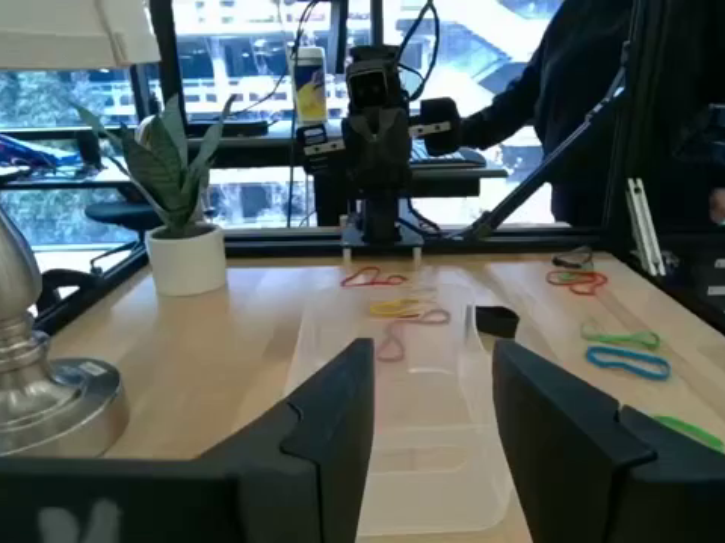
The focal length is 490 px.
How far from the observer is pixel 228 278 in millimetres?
692

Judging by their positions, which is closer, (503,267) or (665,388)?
(665,388)

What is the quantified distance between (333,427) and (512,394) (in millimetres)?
41

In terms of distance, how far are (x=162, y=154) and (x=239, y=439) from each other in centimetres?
61.3

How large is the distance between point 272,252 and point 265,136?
0.522m

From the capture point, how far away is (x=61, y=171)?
2.416m

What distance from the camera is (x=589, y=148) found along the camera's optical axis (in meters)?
0.745

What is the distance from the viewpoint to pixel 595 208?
2.605ft

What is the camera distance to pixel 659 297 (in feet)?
1.897

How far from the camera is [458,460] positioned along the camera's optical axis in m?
0.333

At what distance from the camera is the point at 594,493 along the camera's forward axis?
0.062 metres

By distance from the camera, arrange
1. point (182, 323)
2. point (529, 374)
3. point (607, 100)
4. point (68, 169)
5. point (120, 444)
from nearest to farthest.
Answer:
point (529, 374) → point (120, 444) → point (182, 323) → point (607, 100) → point (68, 169)

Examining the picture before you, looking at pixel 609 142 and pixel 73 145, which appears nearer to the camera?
pixel 609 142

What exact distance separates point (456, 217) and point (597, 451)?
73.0 centimetres

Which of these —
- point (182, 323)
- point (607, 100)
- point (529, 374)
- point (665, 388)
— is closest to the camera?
point (529, 374)

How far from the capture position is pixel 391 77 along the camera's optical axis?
0.577 meters

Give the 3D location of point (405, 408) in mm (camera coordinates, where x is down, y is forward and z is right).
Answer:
(110, 391, 35)

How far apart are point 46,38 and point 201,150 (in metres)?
0.362

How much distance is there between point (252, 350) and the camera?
49.2 cm

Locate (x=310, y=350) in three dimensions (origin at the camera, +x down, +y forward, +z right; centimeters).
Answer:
(7.9, 48.6, -5.1)

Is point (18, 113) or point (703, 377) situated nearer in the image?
point (703, 377)

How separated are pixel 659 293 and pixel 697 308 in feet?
0.175

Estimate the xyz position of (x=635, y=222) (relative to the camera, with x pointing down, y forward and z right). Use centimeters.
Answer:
(-7.1, 69.1, 39.3)
